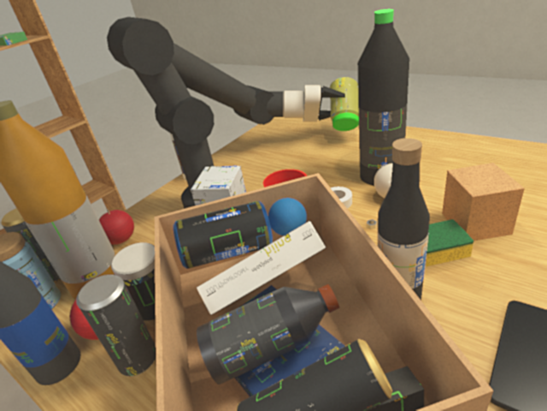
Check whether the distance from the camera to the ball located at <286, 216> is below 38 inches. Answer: Yes
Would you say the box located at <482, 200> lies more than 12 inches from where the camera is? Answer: Yes
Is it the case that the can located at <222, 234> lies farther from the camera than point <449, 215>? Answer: No
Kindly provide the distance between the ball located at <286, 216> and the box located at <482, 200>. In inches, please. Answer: 11.3
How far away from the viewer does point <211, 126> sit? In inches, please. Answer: 27.3
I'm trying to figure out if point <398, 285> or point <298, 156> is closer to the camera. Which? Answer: point <398, 285>
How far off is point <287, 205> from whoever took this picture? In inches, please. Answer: 21.5
